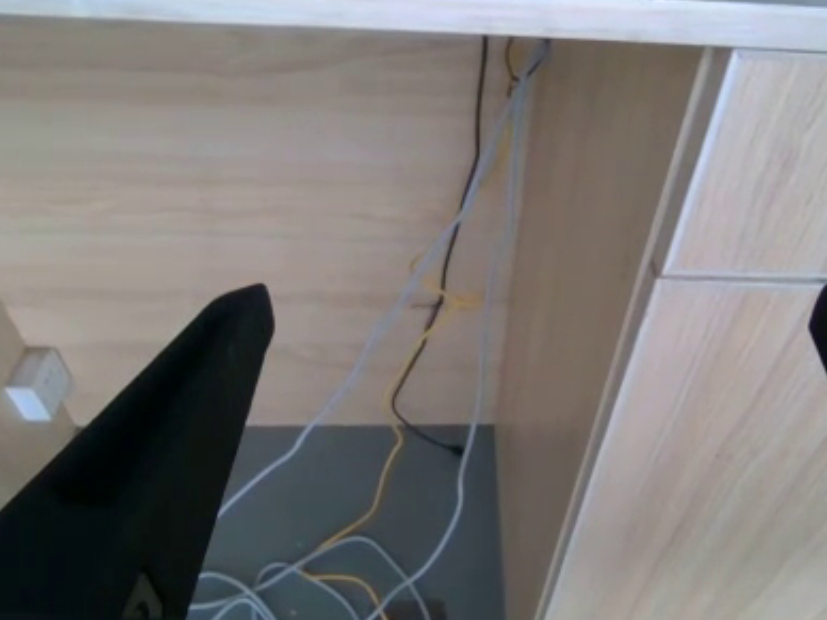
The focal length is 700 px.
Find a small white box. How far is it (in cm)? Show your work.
Location: (39, 384)
Endpoints: (21, 415), (57, 352)
Size in the image = √((57 − 21)² + (415 − 352)²) = 73 px
Physical size ≈ 10.8 cm
Depth = focal length × physical size ÷ size in the image = 700 × 10.8 ÷ 73 = 103.6 cm
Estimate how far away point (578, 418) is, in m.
0.597
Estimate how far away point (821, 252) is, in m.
0.403
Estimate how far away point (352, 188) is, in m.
0.924
